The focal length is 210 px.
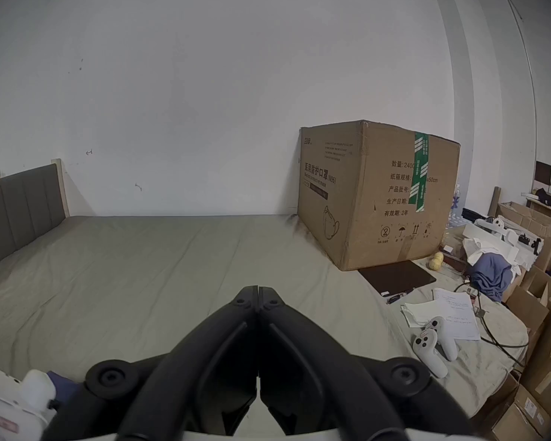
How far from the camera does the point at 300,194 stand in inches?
47.48

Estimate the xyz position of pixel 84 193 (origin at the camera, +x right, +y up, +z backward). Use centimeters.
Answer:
(-119.0, 14.3, -96.1)

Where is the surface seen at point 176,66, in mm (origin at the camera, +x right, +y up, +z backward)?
(-513, 809, -840)

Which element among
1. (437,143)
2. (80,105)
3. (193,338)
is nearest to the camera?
(193,338)

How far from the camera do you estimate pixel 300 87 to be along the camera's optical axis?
101.4cm

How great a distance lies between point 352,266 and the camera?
2.370 ft

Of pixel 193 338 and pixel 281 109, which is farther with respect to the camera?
pixel 281 109

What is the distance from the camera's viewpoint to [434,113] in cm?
122.8

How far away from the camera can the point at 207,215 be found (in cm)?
118.8

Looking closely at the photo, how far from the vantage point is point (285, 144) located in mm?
1121

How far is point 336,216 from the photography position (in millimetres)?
763

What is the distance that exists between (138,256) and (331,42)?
4.882 ft

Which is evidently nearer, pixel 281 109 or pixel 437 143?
pixel 437 143

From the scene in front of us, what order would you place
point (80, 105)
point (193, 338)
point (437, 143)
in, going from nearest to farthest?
point (193, 338) < point (437, 143) < point (80, 105)

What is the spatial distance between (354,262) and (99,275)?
0.878 meters

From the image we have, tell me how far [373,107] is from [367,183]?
0.851 m

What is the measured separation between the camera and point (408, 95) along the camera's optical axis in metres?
1.140

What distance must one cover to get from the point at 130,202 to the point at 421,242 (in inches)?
59.14

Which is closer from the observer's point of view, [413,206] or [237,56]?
[413,206]

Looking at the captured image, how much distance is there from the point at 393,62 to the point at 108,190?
2027 millimetres

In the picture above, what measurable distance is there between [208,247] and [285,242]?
32.1 centimetres

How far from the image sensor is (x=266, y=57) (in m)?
0.916

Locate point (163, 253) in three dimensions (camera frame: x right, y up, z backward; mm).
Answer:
(-420, -135, -726)
